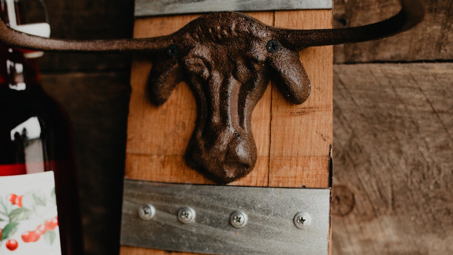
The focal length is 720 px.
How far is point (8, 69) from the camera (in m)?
0.537
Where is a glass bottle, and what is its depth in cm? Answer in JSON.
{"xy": [23, 183], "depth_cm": 51.0}
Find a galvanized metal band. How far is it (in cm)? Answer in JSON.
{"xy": [218, 223], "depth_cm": 50.3}
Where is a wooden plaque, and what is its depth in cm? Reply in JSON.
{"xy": [275, 167], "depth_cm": 49.6}
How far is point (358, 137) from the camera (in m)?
0.545
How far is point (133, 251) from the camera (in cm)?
52.6
